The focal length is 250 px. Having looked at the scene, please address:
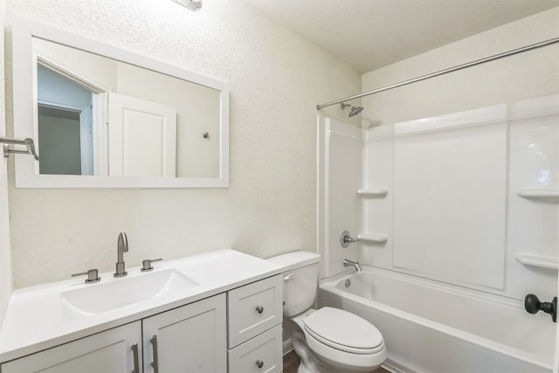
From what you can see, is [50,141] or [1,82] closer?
[1,82]

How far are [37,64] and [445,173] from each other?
8.59ft

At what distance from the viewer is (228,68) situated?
1534 millimetres

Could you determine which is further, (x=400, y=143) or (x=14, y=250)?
(x=400, y=143)

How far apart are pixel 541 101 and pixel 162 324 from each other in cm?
253

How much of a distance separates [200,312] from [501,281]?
2113 millimetres

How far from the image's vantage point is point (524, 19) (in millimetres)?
1792

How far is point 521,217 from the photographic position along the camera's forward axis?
5.73 feet

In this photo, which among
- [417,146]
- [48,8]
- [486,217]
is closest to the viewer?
[48,8]

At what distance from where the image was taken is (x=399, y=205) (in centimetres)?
234

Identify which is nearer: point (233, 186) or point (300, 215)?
point (233, 186)

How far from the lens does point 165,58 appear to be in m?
1.28

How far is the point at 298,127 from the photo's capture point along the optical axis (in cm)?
198

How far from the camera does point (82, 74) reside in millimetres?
1050

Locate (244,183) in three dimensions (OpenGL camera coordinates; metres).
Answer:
(-0.23, 0.02, -1.62)

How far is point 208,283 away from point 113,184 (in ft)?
2.03

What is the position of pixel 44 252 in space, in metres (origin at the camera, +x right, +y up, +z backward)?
(-0.93, -0.26, -0.98)

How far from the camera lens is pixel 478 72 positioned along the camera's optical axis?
1.98 meters

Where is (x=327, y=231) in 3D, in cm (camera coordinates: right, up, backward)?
(42, -40, -219)

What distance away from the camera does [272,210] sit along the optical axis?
1791mm

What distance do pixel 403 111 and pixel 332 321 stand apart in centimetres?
199

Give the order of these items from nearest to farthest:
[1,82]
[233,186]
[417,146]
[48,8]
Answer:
[1,82], [48,8], [233,186], [417,146]

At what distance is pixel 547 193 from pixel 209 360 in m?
2.18
